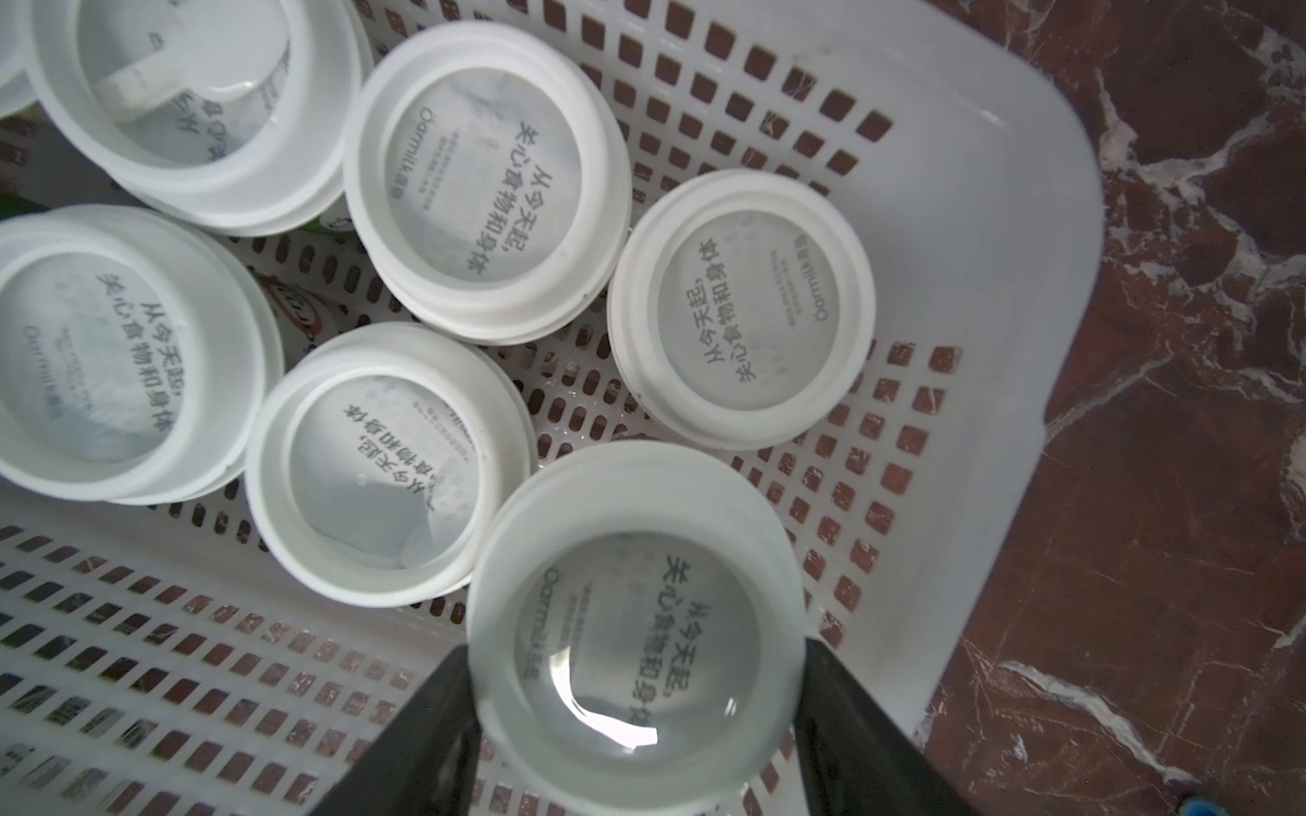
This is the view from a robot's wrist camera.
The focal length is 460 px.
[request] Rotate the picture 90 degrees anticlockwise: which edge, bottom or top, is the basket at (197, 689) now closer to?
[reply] Bottom.
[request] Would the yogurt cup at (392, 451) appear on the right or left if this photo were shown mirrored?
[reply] Right.
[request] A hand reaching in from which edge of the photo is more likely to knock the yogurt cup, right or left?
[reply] Left.
